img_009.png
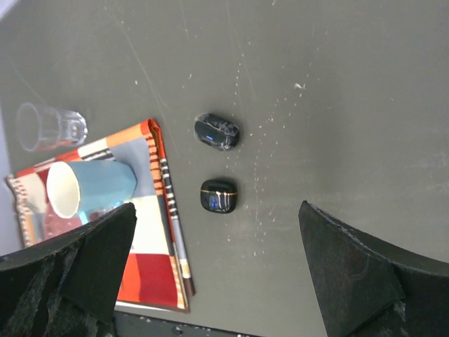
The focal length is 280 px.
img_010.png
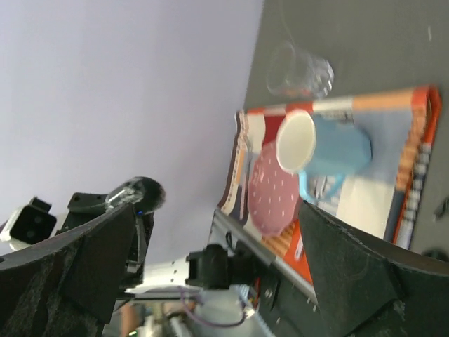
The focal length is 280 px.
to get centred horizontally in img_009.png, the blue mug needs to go right.
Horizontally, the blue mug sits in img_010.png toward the right.
